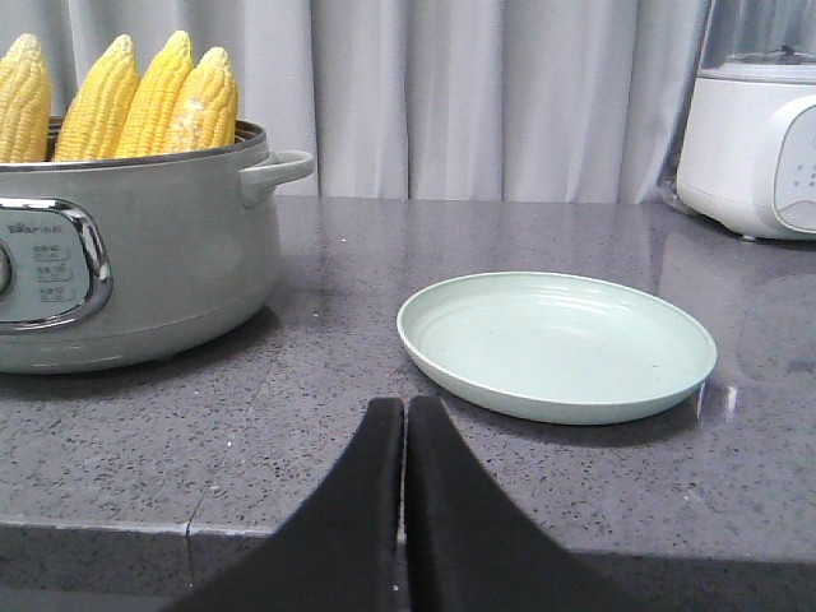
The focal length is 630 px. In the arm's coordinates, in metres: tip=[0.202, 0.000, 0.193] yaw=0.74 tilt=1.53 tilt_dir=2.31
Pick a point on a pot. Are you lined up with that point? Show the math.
Pot: at (137, 258)
Going straight down, the gripper lands: below the picture
Error right in the picture ≈ -0.149 m
Error up in the picture ≈ 0.240 m
Picture right, in the arm's axes = (cos(yaw), sin(yaw)) = (cos(0.74), sin(0.74)) = (0.738, 0.674)
Picture up, in the arm's axes = (-sin(yaw), cos(yaw)) = (-0.674, 0.738)
Move = error right × picture right + error up × picture up = -0.149 × (0.738, 0.674) + 0.240 × (-0.674, 0.738) = (-0.272, 0.077) m
Goal = tip + move = (0.202, 0.000) + (-0.272, 0.077) = (-0.070, 0.077) m
Length of the move = √((-0.272)² + 0.077²) = 0.283 m
Lined up (within 0.02 m)? 0.283 ≥ 0.02, so no
